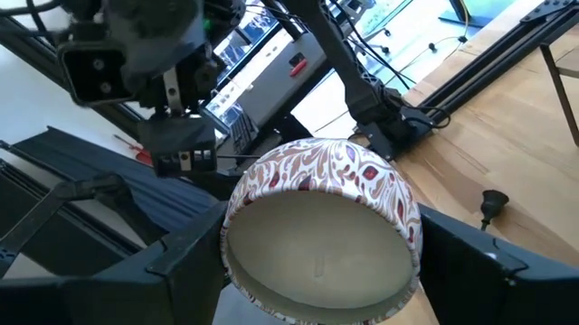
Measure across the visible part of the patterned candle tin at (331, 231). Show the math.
Actual size: about 5.8 cm
Opposite edges: (221, 231), (422, 231)
Size in the image = 422 - 221 = 201 px
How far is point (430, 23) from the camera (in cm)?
286.2
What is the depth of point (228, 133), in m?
1.457
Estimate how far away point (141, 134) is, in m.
0.243
